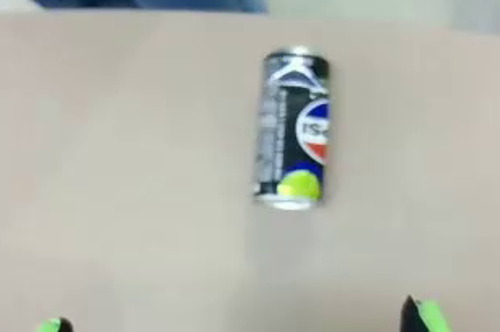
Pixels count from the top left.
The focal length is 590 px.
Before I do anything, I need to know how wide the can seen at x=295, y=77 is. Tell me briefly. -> In reality, the can seen at x=295, y=77 is 4.8 cm wide.
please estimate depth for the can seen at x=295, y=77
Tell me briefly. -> From the lens, the can seen at x=295, y=77 is about 41.9 cm away.
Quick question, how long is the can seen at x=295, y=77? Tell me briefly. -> Taking its longest dimension, the can seen at x=295, y=77 measures about 11.7 cm.
